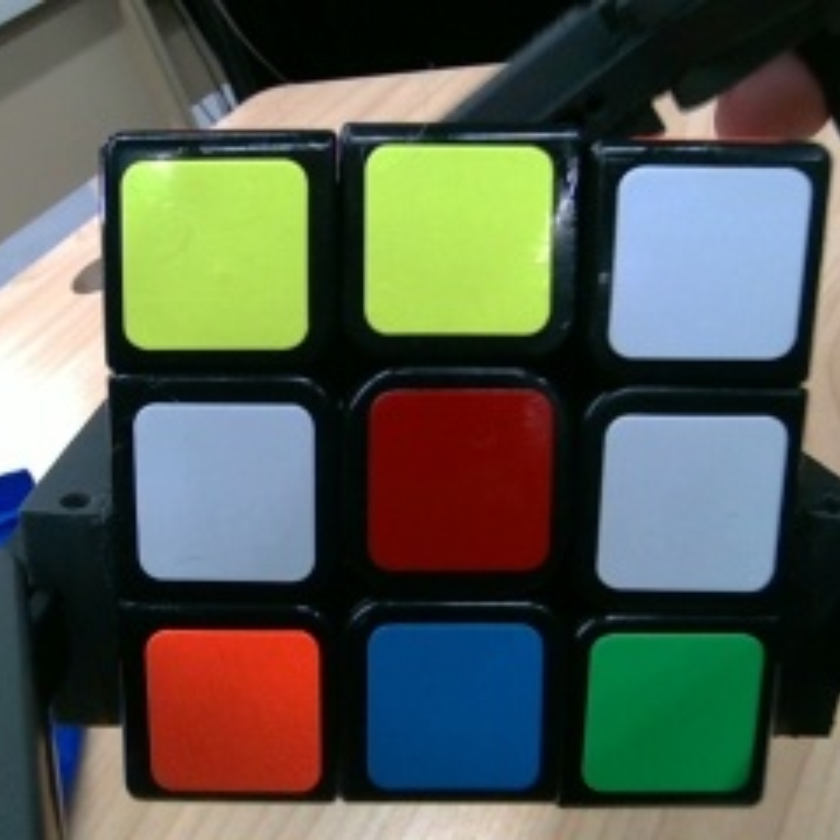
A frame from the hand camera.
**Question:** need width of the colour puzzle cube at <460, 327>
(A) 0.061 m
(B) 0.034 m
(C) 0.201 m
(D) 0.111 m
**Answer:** A

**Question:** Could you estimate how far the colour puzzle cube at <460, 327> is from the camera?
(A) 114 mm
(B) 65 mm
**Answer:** B

